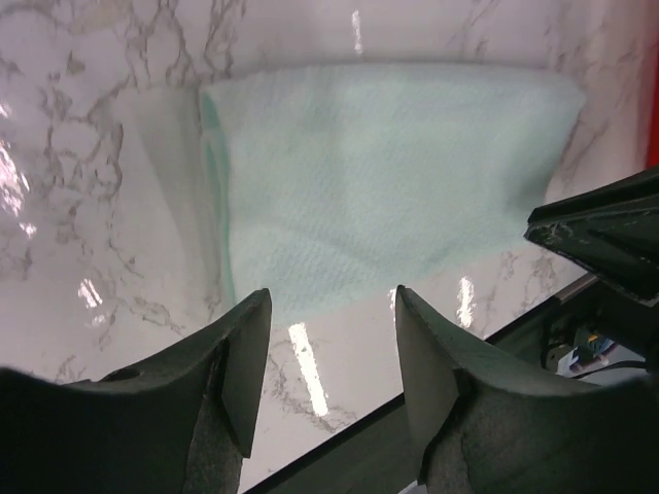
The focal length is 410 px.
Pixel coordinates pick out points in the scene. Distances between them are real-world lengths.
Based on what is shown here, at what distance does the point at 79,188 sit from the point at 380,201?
155 millimetres

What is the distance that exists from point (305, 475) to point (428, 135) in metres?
0.267

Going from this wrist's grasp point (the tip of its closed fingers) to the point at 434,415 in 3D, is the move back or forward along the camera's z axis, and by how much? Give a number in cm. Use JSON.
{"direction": "back", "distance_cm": 5.8}

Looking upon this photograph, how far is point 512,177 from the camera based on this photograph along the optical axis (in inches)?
11.47

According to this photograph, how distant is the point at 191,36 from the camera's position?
0.167m

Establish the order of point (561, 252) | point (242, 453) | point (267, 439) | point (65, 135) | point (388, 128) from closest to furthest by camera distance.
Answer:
point (242, 453), point (65, 135), point (388, 128), point (561, 252), point (267, 439)

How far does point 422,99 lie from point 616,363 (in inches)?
20.43

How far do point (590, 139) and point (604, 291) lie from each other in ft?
0.627

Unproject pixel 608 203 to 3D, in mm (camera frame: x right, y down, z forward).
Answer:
(173, -29, 254)

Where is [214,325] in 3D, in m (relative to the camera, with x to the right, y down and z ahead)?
(-0.032, 0.021, 0.107)

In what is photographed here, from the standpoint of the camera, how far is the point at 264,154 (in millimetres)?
202

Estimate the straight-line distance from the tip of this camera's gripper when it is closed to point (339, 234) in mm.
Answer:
92

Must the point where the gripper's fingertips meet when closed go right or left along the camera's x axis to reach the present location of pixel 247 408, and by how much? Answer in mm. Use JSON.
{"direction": "left", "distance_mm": 22}

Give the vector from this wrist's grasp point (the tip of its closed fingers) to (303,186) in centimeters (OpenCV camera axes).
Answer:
(-1.6, -5.2, 6.8)

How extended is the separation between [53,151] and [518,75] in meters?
0.263

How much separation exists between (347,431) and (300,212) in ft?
0.650

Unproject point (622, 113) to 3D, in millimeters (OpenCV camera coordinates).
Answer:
(250, -118, 348)

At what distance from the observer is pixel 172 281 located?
0.203 meters

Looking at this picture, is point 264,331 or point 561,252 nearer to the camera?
point 264,331

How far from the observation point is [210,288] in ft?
0.707

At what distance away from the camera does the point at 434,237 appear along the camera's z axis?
28.1 cm

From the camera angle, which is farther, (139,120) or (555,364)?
(555,364)

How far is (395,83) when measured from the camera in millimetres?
224

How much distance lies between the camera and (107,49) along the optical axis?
155mm

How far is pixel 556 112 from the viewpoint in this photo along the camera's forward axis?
290 millimetres

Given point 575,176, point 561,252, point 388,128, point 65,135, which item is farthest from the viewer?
point 575,176

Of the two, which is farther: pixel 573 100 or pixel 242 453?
pixel 573 100
